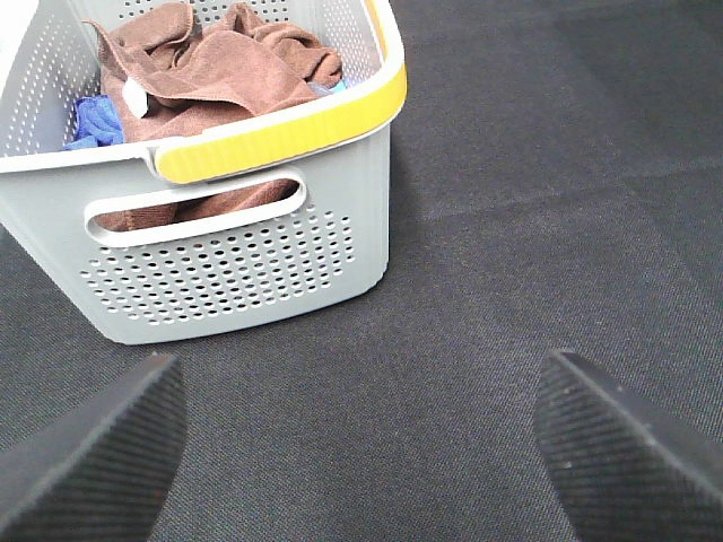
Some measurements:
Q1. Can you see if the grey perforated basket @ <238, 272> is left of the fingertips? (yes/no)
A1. yes

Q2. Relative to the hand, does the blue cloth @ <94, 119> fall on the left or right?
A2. left

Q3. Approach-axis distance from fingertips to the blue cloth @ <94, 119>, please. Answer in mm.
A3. The blue cloth @ <94, 119>: 388 millimeters.

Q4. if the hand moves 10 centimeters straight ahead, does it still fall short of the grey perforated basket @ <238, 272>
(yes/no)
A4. yes

